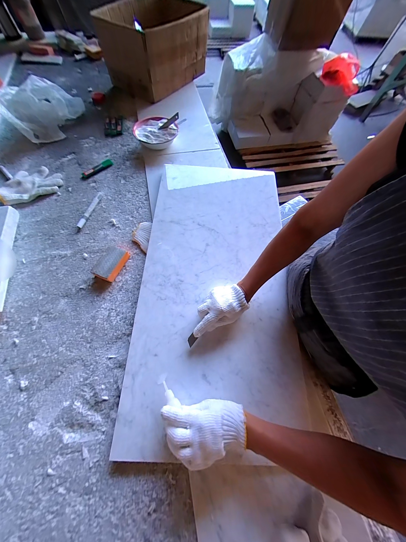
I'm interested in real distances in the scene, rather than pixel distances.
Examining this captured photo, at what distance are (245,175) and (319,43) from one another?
4.722ft

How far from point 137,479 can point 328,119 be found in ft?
7.50

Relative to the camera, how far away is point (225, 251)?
1.698ft

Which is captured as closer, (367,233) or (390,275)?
(390,275)

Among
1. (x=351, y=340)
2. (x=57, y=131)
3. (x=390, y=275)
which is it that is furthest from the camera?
(x=57, y=131)

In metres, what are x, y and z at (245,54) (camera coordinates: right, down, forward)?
(0.286, -1.456, 1.201)

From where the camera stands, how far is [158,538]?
12.40 inches

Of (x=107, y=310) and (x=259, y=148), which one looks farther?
(x=259, y=148)

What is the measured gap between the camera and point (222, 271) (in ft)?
1.61

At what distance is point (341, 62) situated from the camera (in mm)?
1227

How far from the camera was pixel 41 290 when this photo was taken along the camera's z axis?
47.7 centimetres

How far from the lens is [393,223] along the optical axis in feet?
0.54

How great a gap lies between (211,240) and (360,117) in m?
2.54

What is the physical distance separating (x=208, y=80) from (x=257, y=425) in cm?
249.2

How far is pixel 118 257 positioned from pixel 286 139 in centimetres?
181.4

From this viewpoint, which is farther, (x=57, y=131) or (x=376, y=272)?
(x=57, y=131)

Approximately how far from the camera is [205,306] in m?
0.41

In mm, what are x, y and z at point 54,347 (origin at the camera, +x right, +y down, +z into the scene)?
(-355, 182, 425)

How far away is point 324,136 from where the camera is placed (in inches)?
62.40

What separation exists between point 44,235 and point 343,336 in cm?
76.2

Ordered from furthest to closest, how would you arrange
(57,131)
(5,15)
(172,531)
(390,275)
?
(5,15), (57,131), (172,531), (390,275)

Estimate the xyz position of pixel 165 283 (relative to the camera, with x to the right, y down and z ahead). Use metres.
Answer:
(-0.100, 0.034, 0.473)

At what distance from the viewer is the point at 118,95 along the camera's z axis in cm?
84.6
